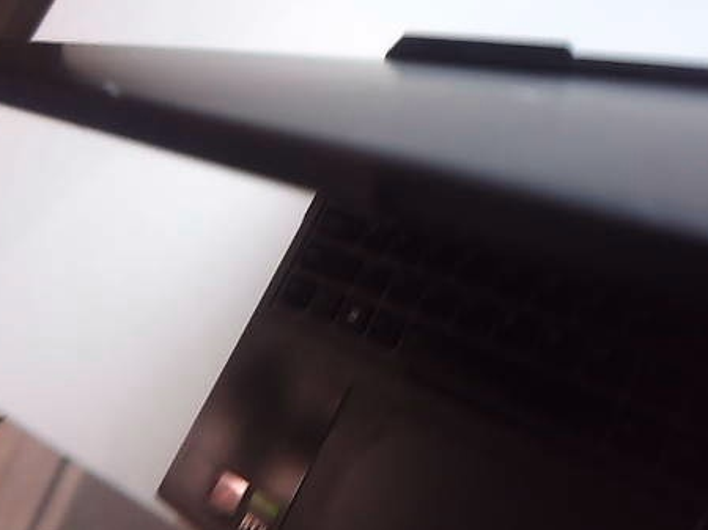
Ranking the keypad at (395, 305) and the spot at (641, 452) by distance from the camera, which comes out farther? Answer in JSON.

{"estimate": "keypad at (395, 305)"}

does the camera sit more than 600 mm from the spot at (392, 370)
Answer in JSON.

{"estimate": false}

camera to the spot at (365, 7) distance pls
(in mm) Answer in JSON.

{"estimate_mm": 450}

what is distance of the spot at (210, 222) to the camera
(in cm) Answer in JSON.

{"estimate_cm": 44.1}

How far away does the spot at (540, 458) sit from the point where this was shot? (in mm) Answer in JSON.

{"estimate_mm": 248}

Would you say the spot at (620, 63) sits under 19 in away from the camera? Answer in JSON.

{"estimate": true}

